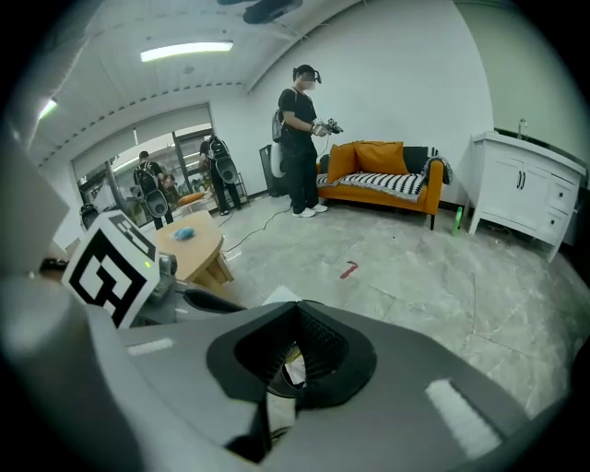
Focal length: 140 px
<question>How far away does the point at 187,129 sit from the point where this was shot? Give it in meters.</question>
<answer>Roughly 2.13 m.</answer>
<question>Tell me how far into the scene the point at 263,154 sits, measured from the camera. Give it in meters.</question>
<answer>Roughly 2.48 m.</answer>
<question>Say the depth of the point at 369,305. Give it in meters.</question>
<answer>Roughly 0.54 m.</answer>
